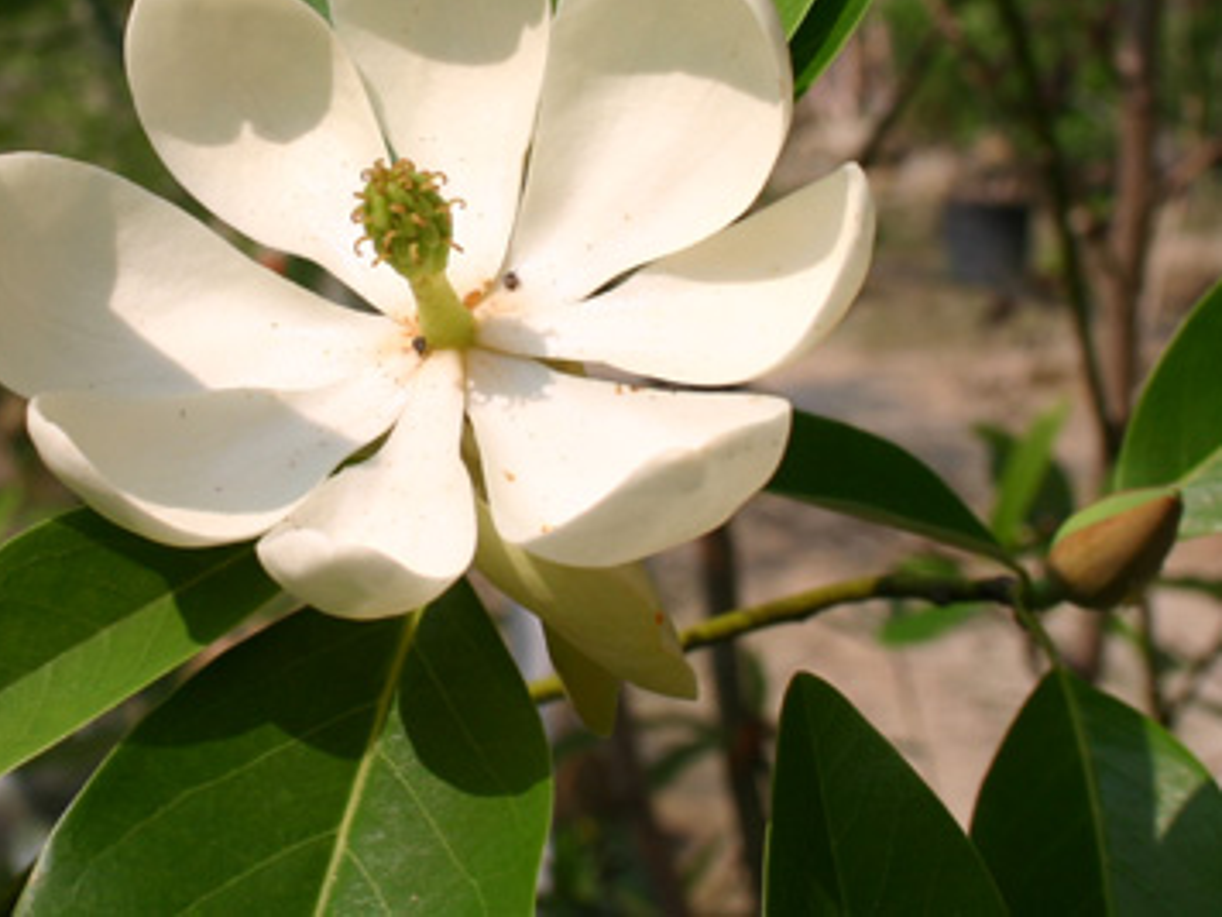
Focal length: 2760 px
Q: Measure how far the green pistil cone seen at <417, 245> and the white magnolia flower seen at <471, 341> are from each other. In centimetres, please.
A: 1.2 cm
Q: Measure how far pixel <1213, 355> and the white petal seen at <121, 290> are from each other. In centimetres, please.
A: 9.8 cm
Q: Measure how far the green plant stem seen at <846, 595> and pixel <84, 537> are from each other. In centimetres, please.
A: 6.5 cm
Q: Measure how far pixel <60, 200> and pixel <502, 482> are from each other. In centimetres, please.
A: 4.6 cm
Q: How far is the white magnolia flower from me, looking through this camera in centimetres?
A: 25.6 cm
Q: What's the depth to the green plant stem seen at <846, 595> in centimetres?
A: 23.5 cm
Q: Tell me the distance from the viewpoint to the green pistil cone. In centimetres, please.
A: 25.0 cm
